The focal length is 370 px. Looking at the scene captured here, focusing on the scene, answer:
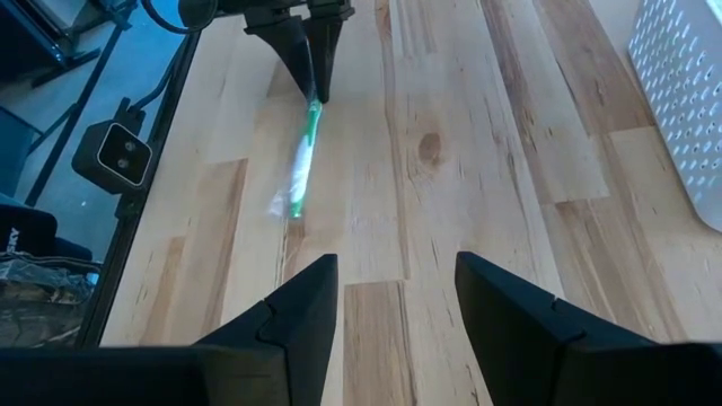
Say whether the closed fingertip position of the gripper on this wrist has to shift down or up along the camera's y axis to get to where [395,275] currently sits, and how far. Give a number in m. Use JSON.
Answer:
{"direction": "down", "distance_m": 0.029}

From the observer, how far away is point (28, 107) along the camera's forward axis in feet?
6.351

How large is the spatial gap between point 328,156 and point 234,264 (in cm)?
11.0

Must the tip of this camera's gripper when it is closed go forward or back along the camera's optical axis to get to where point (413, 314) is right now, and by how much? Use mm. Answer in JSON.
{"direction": "forward", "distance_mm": 113}

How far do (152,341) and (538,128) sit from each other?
31.2cm

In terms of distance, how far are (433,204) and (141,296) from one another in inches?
8.86

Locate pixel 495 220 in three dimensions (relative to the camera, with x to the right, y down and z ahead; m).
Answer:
(0.084, 0.012, 0.240)

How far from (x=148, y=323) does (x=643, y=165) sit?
35.4cm

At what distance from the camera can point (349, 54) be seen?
0.352 metres

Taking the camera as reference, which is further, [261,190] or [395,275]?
[261,190]

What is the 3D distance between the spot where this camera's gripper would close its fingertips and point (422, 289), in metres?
0.126

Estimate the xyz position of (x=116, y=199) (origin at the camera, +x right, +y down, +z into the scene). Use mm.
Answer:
(-245, -4, 353)

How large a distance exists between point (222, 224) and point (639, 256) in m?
0.281

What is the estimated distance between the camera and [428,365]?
0.677 ft

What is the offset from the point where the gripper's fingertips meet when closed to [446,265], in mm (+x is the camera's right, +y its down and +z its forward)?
(39, 21, 123)

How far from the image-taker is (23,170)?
1.676 meters

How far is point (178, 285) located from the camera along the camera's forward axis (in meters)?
0.267

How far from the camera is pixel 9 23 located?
6.116ft

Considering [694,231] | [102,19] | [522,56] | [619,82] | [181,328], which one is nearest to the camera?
[694,231]

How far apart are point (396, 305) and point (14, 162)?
220.3cm

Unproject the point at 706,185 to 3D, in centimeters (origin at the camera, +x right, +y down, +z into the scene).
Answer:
(18.4, -0.9, 19.7)

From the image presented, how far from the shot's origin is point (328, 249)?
255mm

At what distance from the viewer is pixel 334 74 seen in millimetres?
342

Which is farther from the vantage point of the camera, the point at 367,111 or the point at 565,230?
the point at 367,111

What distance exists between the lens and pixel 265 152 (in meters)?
0.313

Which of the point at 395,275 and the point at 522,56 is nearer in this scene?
the point at 395,275

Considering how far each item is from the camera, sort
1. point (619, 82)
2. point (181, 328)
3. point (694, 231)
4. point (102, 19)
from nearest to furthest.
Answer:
1. point (694, 231)
2. point (181, 328)
3. point (619, 82)
4. point (102, 19)
